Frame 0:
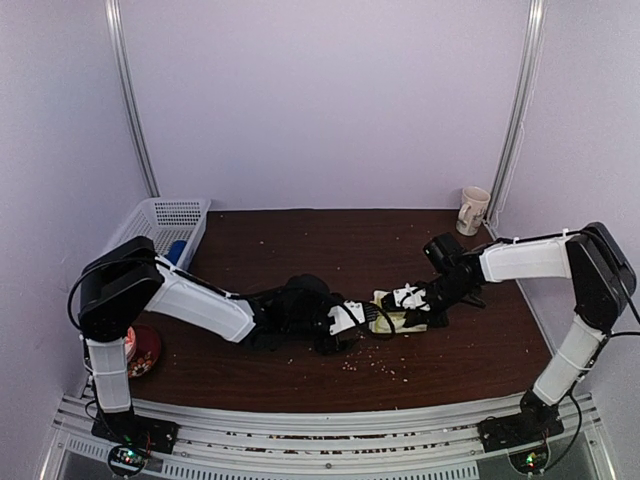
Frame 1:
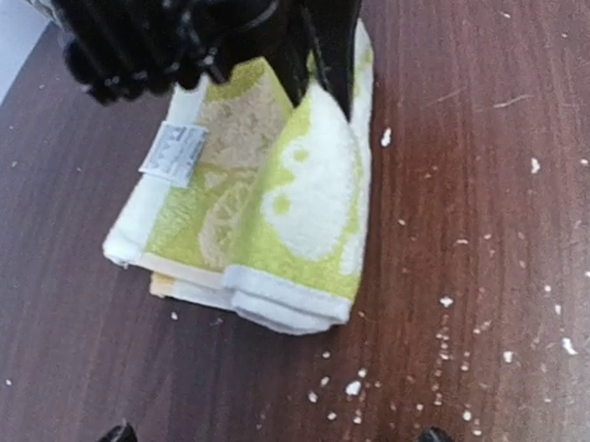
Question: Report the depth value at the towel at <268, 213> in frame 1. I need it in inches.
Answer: Roughly 5.2in

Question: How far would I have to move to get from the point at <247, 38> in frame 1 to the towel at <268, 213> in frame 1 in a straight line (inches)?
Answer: Roughly 3.2in

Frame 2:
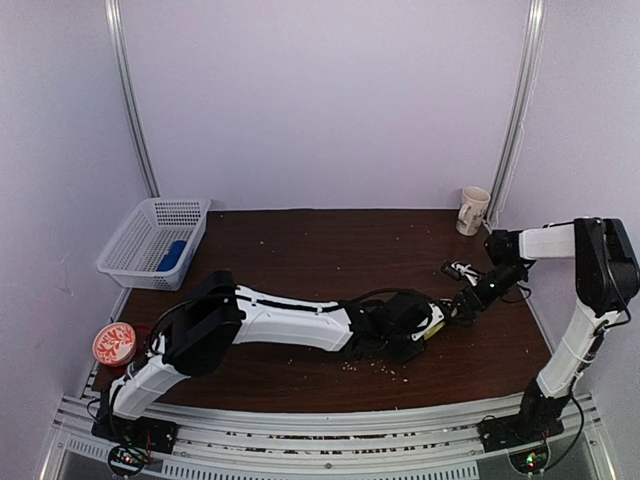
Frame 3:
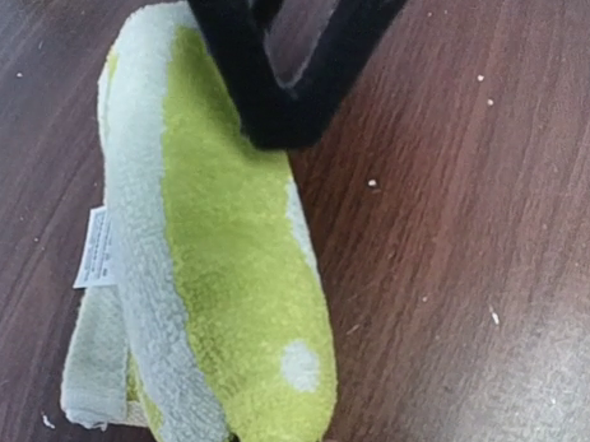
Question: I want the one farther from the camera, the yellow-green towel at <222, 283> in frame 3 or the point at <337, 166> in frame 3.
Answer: The point at <337, 166> in frame 3

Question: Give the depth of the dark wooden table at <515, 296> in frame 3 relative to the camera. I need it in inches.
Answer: Roughly 4.6in

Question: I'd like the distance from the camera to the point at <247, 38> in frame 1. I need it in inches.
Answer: Roughly 2.1in

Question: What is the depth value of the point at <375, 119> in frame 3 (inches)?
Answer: Roughly 5.9in

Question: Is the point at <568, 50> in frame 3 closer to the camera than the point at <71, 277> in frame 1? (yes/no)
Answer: Yes

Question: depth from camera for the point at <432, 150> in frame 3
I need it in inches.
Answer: Roughly 5.5in

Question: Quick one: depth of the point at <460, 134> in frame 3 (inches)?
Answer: Roughly 5.5in

